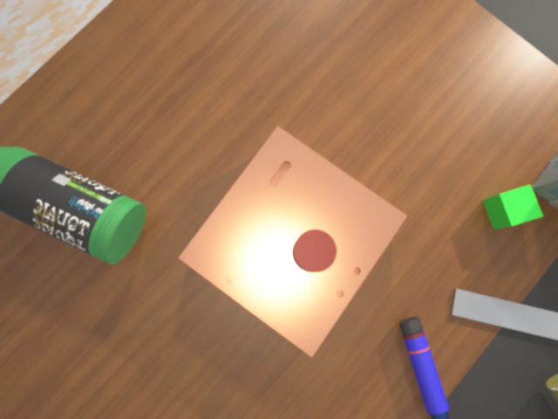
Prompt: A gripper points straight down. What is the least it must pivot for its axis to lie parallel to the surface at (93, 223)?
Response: roughly 86°

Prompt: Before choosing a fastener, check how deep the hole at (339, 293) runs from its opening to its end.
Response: roughly 0.5 centimetres

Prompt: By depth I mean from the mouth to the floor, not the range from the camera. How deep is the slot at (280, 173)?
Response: roughly 0.5 centimetres

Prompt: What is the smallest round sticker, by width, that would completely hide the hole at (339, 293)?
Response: roughly 0.5 centimetres

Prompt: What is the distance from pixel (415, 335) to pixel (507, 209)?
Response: roughly 12.4 centimetres

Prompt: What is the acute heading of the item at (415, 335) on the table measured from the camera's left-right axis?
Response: roughly 74°

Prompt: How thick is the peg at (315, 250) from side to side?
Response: roughly 3.0 centimetres

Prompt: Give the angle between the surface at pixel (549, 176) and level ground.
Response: roughly 90°

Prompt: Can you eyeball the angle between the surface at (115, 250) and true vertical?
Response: roughly 0°

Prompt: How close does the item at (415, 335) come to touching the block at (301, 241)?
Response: roughly 4.7 centimetres

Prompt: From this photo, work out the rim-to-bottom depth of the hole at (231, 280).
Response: roughly 0.3 centimetres

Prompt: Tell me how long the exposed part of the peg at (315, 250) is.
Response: roughly 2.4 centimetres

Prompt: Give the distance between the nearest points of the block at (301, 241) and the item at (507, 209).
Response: roughly 8.1 centimetres

